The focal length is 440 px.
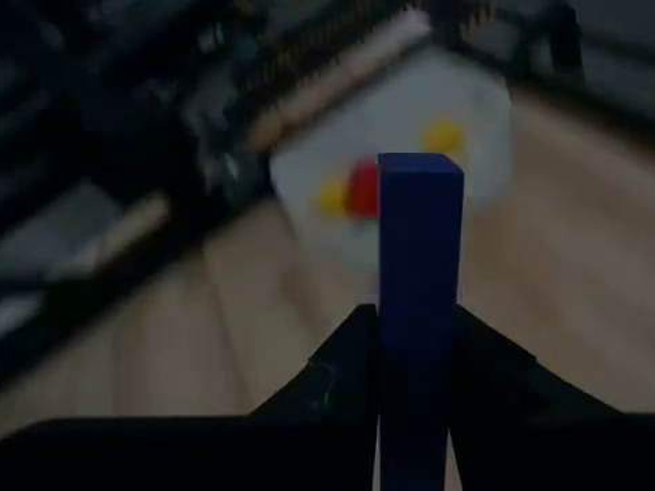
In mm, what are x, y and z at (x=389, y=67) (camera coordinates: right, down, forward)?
(82, -233, 575)

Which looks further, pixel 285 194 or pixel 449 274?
pixel 285 194

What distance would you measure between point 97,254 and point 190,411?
334mm

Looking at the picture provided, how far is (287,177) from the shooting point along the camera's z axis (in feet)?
1.355

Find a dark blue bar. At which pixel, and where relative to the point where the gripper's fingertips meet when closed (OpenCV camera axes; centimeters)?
(415, 259), offset (-0.5, -1.6, -3.0)

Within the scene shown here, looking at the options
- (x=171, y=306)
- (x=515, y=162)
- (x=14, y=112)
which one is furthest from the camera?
(x=14, y=112)

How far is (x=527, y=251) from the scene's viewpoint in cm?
33.3

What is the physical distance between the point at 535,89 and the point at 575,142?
3.55 inches

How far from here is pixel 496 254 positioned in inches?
13.57

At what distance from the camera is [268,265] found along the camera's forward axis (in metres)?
0.467

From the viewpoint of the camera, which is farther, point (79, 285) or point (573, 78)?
point (79, 285)

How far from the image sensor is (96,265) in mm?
612

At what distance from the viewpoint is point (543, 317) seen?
0.296 metres

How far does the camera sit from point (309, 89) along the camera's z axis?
65.7cm

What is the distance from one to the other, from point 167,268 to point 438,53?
416 millimetres

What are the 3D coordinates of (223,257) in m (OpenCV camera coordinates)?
(-0.116, 0.013, 0.512)

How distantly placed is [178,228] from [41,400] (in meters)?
0.233

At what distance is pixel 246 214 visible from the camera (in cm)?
54.3
